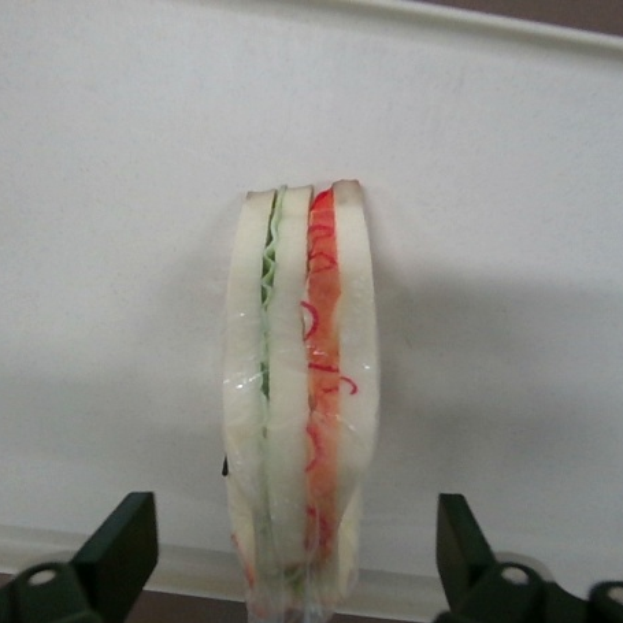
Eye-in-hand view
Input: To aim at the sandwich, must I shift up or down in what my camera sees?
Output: Up.
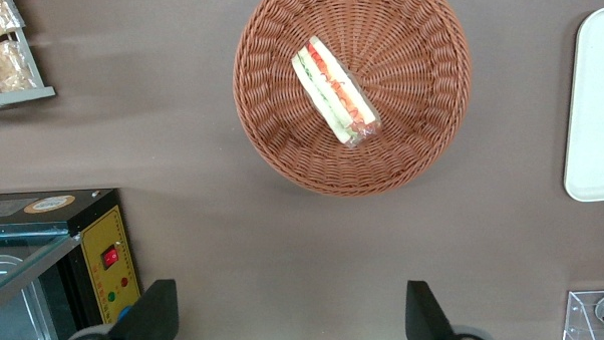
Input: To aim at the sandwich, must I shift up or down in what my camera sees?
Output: Up.
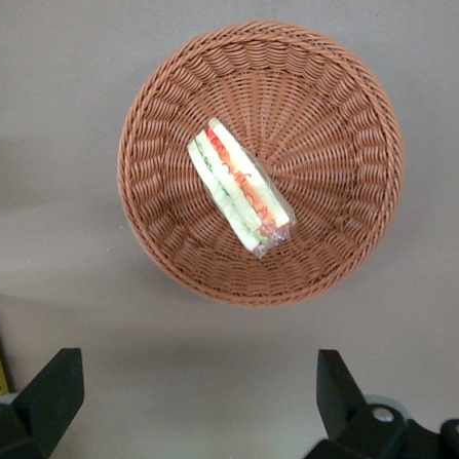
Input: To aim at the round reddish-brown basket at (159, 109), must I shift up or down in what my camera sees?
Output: Up.
